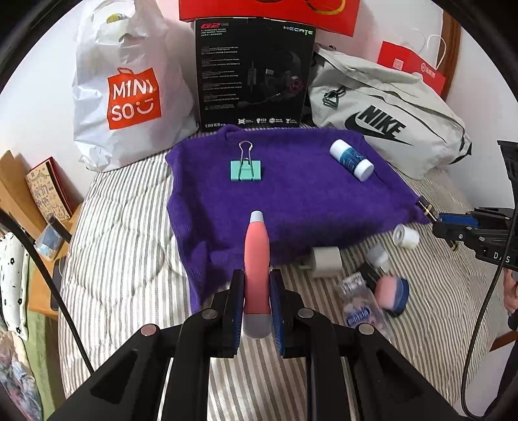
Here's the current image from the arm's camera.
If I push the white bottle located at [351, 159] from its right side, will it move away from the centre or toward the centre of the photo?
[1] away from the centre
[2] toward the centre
2
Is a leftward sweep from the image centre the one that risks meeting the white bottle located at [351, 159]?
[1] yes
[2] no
2
